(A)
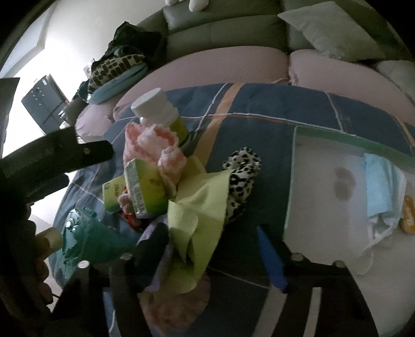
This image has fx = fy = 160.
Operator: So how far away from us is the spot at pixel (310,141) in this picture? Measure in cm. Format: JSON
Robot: {"answer_cm": 16.6}
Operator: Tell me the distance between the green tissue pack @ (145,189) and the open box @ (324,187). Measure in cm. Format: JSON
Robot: {"answer_cm": 19.1}
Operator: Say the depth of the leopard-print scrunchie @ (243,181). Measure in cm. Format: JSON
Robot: {"answer_cm": 13.0}
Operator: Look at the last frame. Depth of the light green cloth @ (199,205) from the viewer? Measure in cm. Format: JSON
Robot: {"answer_cm": 13.0}
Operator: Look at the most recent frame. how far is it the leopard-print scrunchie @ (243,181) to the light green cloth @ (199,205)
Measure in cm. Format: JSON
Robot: {"answer_cm": 4.0}
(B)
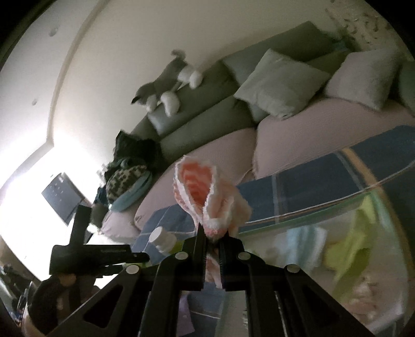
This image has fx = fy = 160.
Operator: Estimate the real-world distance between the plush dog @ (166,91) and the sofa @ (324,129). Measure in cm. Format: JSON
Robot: {"answer_cm": 109.7}
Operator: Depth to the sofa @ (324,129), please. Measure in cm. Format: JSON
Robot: {"answer_cm": 41.3}
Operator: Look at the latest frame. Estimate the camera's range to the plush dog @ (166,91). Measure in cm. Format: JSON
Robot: {"answer_cm": 104.8}
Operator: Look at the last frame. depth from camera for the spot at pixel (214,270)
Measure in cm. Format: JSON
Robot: {"answer_cm": 11.7}
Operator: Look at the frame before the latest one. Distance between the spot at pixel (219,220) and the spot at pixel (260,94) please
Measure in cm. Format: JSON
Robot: {"answer_cm": 26.2}
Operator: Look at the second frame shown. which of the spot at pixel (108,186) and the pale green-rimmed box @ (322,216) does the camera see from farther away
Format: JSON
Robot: {"answer": "spot at pixel (108,186)"}
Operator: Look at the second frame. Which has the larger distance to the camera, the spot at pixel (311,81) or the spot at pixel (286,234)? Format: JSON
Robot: {"answer": "spot at pixel (311,81)"}
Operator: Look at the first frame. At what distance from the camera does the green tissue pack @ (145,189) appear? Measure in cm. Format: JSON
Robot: {"answer_cm": 15.3}
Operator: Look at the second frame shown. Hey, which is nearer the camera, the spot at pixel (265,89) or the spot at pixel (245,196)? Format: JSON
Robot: {"answer": "spot at pixel (245,196)"}
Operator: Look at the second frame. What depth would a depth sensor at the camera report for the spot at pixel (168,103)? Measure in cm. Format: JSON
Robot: {"answer_cm": 104.3}
